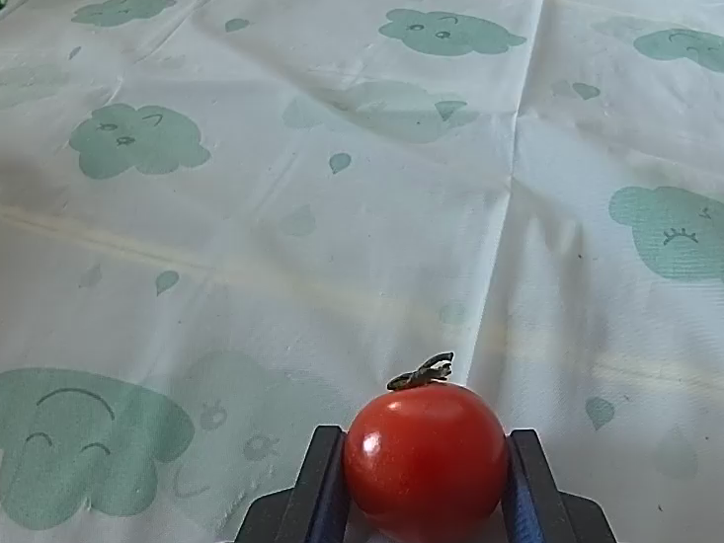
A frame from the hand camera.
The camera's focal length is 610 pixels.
<question>Looking at the red tomato at (427, 450), how wide is it? A rough figure will do. Reply in plain English.</question>
<answer>The red tomato at (427, 450) is approximately 30 millimeters in width.</answer>
